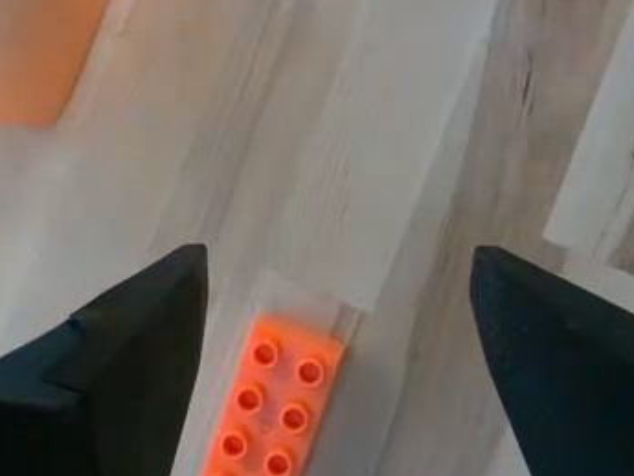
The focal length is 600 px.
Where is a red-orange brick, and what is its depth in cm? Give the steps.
Pixel: (276, 410)
Opposite edges: (226, 399), (317, 431)
Apparent size = sqrt((317 - 226)^2 + (431 - 399)^2) = 96 px
Physical size: about 3.2 cm
Distance from the camera = focal length * physical size / apparent size = 600 * 3.2 / 96 = 20.0 cm
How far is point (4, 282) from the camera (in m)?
0.235
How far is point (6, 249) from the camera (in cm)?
23.6
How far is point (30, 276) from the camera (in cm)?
23.4
